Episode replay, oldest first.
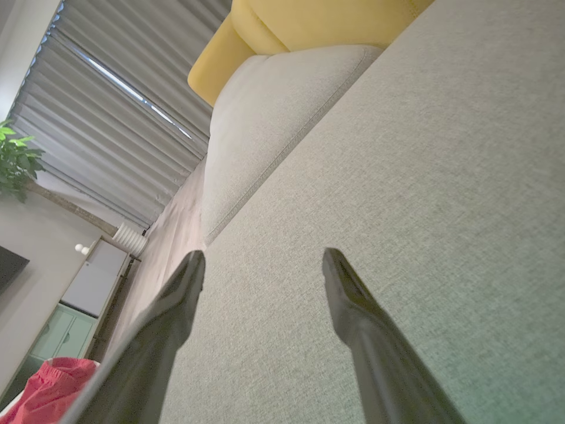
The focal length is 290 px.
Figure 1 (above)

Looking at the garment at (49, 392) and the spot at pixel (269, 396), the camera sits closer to the spot at pixel (269, 396).
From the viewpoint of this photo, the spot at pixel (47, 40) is 292 centimetres away.
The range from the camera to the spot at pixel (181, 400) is 25 centimetres.
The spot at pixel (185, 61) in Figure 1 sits 327 centimetres from the camera.
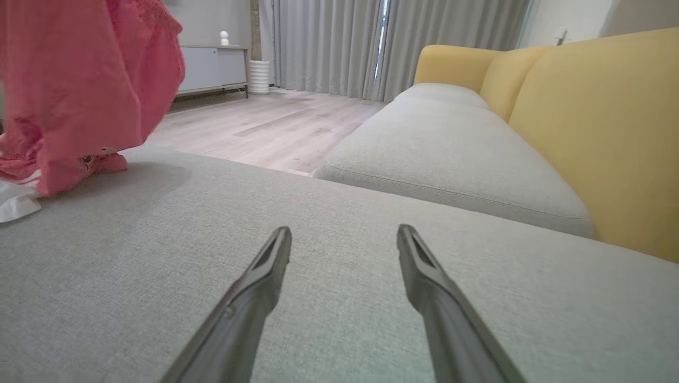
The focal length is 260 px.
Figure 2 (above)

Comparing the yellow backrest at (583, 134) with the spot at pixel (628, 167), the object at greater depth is the yellow backrest at (583, 134).
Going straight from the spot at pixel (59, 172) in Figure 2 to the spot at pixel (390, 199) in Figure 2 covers 37 centimetres.
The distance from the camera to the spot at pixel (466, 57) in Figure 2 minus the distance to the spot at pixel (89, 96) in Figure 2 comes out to 196 centimetres.
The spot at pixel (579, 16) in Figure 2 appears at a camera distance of 143 centimetres.
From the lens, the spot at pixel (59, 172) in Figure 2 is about 26 centimetres away.
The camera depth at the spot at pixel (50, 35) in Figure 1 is 291 centimetres.
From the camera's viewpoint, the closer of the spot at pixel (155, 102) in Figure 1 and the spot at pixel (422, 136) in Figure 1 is the spot at pixel (422, 136) in Figure 1.
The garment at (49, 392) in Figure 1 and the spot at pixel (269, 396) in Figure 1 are 39 centimetres apart.
